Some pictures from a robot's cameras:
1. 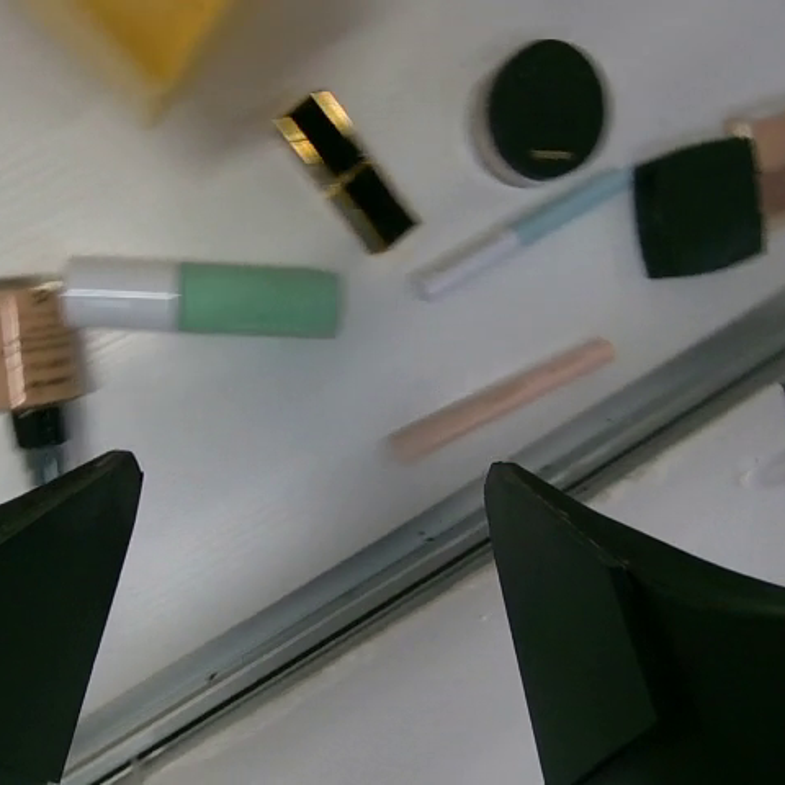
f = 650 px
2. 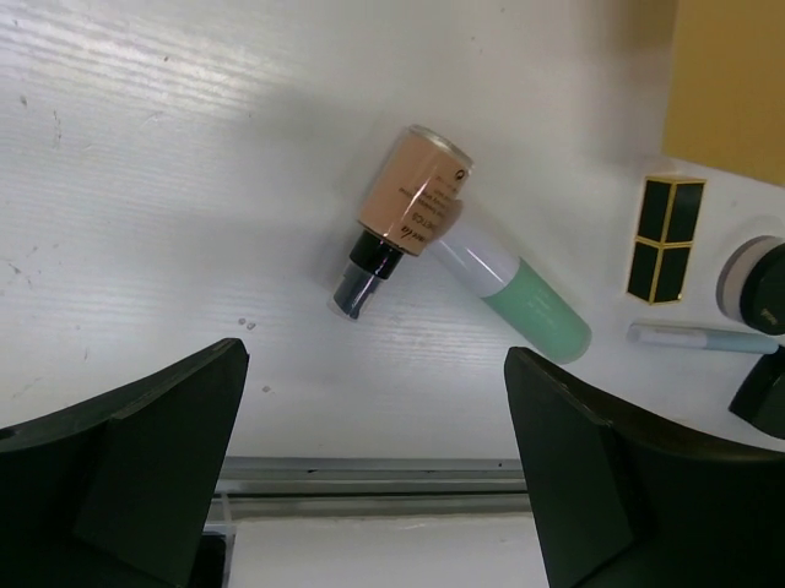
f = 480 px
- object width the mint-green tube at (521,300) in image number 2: 3.0 cm
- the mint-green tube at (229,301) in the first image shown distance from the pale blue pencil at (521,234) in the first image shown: 15.0 cm
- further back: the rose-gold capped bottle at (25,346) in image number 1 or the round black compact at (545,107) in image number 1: The round black compact
